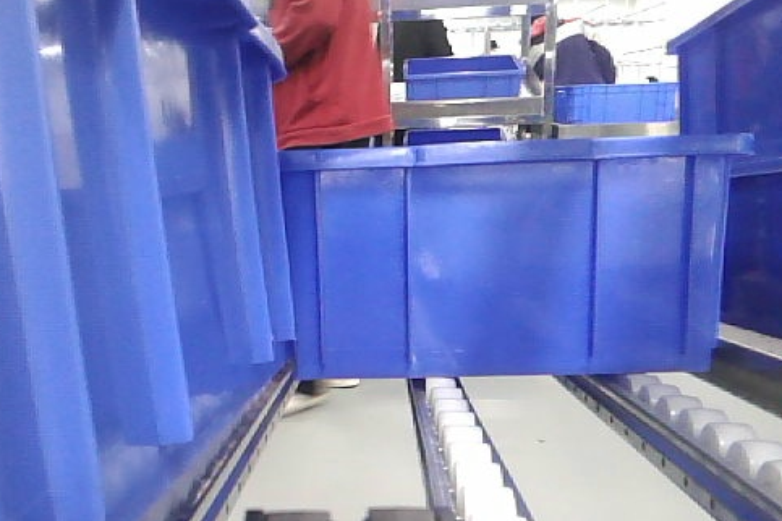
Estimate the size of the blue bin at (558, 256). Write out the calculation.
True size ≈ 31.5 cm
Endpoints: (292, 264), (721, 252)
Size in pixels = √((721 - 292)² + (264 - 252)²) = 429 px
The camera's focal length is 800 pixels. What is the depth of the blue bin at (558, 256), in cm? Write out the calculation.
Distance from the camera = focal length · true size / size in pixels = 800 · 31.5 / 429 = 58.7 cm
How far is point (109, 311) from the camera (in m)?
0.262
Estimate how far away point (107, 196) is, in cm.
25.7
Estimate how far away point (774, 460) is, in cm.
38.7
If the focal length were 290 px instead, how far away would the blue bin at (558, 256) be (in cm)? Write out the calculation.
Distance from the camera = focal length · true size / size in pixels = 290 · 31.5 / 429 = 21.3 cm
